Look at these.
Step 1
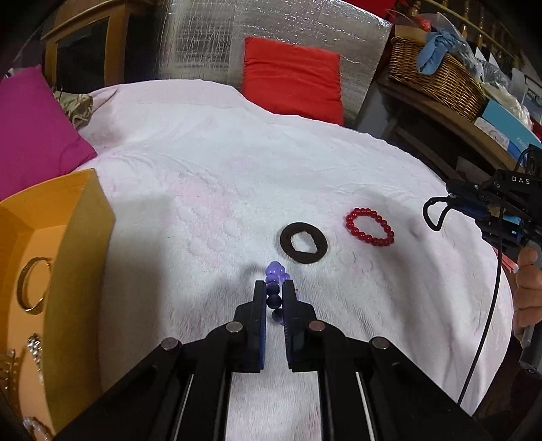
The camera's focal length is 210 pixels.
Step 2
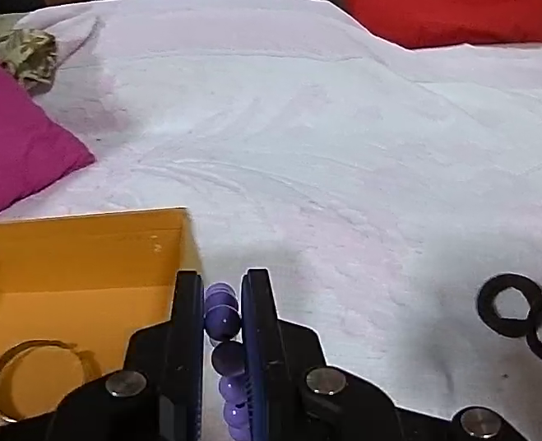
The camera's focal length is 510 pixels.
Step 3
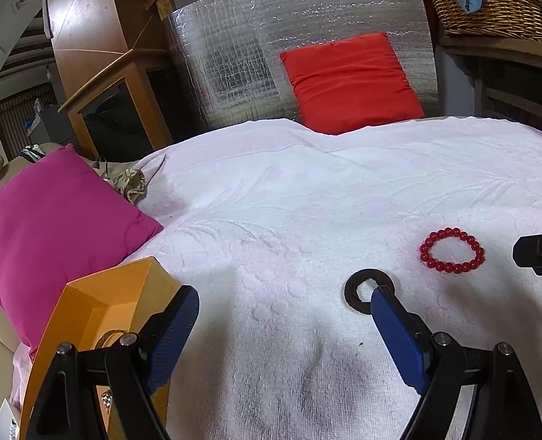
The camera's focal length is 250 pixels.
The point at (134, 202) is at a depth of 53.9 centimetres.
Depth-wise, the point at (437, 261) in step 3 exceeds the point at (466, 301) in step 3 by 3.7 centimetres.
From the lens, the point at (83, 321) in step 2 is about 29.5 centimetres away.
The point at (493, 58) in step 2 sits 60.9 centimetres from the camera.
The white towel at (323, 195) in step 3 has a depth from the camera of 34.9 centimetres.
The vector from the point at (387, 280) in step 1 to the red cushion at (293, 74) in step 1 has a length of 74.9 centimetres.
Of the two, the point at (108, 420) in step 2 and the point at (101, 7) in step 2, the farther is the point at (101, 7) in step 2.
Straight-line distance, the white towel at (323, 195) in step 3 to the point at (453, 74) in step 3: 98.8 centimetres.
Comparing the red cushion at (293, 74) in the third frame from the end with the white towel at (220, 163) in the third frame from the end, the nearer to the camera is the white towel.
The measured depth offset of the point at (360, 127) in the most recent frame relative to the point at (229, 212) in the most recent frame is 23.8 centimetres.
